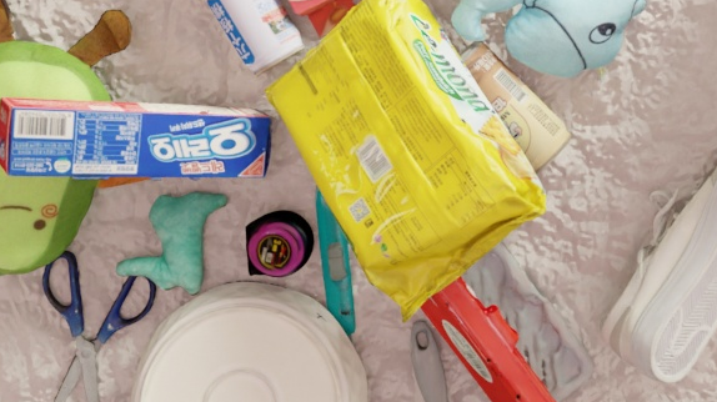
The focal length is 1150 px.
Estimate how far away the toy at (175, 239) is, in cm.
99.6
